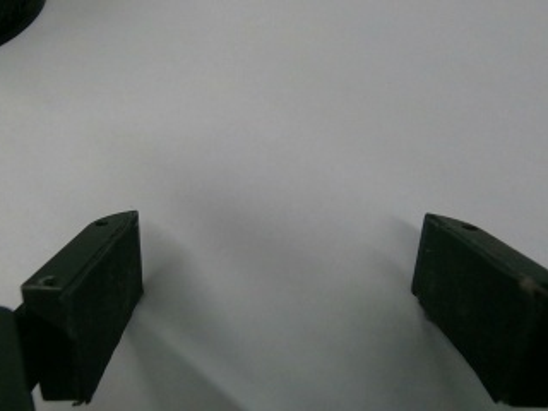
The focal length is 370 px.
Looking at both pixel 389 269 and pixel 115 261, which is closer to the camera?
pixel 115 261

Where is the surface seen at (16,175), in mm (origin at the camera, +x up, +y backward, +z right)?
(9, -101, -75)

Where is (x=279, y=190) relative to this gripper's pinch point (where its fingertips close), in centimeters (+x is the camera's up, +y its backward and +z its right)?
(1.1, -0.6, 0.3)

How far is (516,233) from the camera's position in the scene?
11.7 centimetres

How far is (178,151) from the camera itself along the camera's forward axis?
12.3 centimetres

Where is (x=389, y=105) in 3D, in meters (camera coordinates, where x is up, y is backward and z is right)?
(0.037, -0.140, 0.042)

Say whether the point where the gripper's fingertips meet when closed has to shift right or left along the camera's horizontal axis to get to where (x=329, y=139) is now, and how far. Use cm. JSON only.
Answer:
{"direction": "right", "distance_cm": 2.0}

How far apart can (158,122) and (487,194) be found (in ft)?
0.365

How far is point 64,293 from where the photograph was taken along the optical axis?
0.174 feet

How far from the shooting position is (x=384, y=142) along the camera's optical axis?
131mm

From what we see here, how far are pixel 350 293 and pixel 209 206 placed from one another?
48mm

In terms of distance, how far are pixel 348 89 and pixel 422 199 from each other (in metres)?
0.050

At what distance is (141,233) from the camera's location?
0.350 feet

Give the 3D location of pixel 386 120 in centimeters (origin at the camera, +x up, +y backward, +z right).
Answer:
(3.0, -13.6, 3.9)

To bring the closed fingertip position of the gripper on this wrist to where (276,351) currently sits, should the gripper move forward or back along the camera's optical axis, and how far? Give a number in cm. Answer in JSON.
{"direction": "back", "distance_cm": 1.8}

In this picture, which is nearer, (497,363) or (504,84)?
(497,363)

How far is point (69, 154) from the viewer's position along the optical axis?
0.390 ft

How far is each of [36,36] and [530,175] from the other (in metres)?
0.193

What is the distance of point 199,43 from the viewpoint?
5.92 inches

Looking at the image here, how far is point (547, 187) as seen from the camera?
127 mm

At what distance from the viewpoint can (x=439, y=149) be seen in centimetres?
13.1

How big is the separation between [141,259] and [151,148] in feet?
0.145

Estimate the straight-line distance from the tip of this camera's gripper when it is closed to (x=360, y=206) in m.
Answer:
0.029

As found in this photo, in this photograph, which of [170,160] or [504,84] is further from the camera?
[504,84]

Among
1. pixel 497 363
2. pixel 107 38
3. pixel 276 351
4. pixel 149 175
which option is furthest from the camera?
pixel 107 38

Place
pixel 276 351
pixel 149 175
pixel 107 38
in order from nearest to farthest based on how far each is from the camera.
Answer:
pixel 276 351 < pixel 149 175 < pixel 107 38
